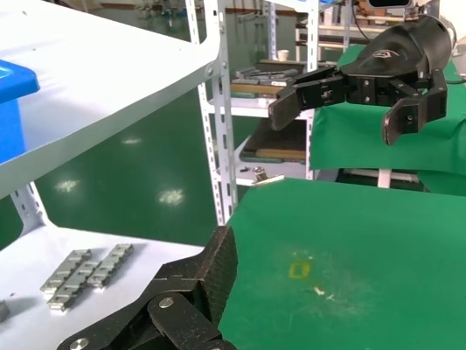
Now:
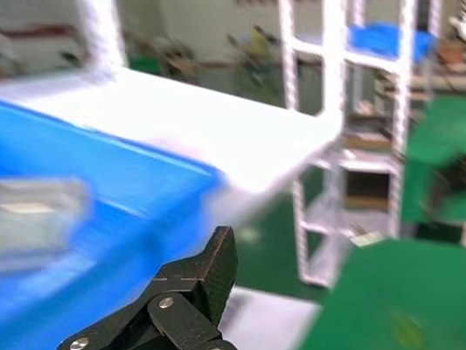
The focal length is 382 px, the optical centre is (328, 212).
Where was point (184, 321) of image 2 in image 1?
on the gripper
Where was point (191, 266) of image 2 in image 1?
on the gripper
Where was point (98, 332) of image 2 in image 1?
on the gripper
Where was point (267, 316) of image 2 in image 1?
[160, 262]
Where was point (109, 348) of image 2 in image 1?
on the gripper
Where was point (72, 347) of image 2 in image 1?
on the gripper
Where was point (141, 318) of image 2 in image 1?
on the gripper
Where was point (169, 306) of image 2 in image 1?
on the gripper
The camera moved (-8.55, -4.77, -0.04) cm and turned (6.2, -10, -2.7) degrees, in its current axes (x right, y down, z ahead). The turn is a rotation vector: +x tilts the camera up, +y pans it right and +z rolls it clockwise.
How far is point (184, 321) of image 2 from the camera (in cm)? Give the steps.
In image 1: it moves with the camera, so can't triangulate
Estimated depth ≈ 9.8 cm
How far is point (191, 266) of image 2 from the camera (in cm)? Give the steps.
In image 1: it moves with the camera, so can't triangulate
Estimated depth ≈ 12.5 cm
